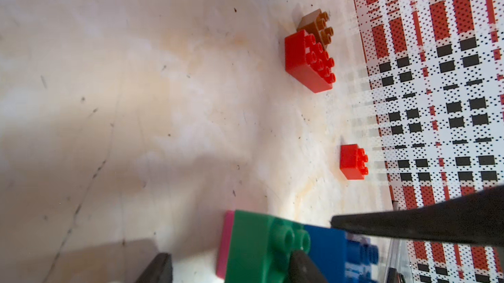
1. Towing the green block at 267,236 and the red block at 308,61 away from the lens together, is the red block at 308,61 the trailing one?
no
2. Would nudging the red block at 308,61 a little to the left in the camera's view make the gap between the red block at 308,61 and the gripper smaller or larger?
smaller
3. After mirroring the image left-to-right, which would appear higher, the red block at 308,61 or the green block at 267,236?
the red block
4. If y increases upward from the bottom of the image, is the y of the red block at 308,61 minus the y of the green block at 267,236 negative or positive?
positive
